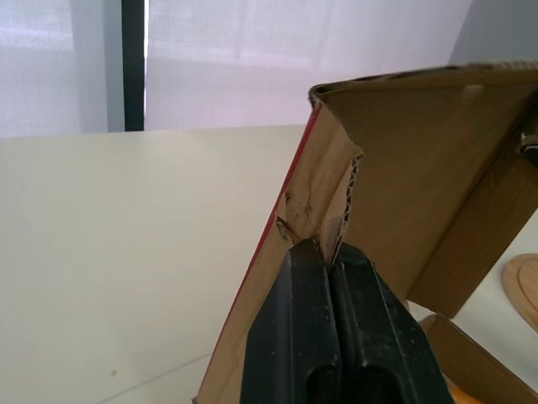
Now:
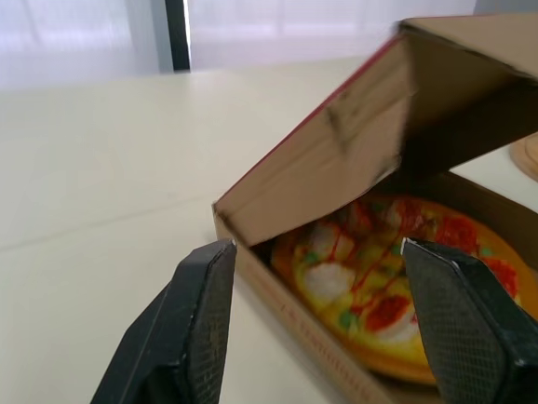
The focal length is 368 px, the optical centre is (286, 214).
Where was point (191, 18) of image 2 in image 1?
[152, 55]
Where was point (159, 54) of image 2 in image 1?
[109, 91]
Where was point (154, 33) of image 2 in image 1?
[106, 67]
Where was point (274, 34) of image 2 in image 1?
[244, 83]
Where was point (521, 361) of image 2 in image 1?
on the gripper
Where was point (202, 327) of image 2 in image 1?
on the gripper
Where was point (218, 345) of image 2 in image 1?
on the gripper
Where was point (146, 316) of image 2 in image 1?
on the gripper
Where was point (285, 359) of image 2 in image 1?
out of view
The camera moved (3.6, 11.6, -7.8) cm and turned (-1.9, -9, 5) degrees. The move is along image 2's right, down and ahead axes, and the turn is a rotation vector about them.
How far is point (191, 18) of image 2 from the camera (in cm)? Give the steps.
In image 1: (152, 55)
Lens distortion: small
Corrected for the turn = (152, 55) rotated by (1.9, 9, -5) degrees = (200, 58)
Parallax in y = 58 - 18 = 40 px
Pixels from centre = 58 - 214 = -156 px
Depth = (focal length × move down - pixels from centre × move ahead) / parallax = (368 × 11.6 - (-156) × (-7.8)) / 40 = (4268.8 - 1216.8) / 40 = 3052 / 40 = 76.3 cm
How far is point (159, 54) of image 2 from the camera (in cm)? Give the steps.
In image 1: (109, 91)
Lens distortion: small
Corrected for the turn = (109, 91) rotated by (1.9, 9, -5) degrees = (164, 98)
Parallax in y = 98 - 54 = 44 px
Pixels from centre = 98 - 214 = -116 px
Depth = (focal length × move down - pixels from centre × move ahead) / parallax = (368 × 11.6 - (-116) × (-7.8)) / 44 = (4268.8 - 904.8) / 44 = 3364 / 44 = 76.5 cm
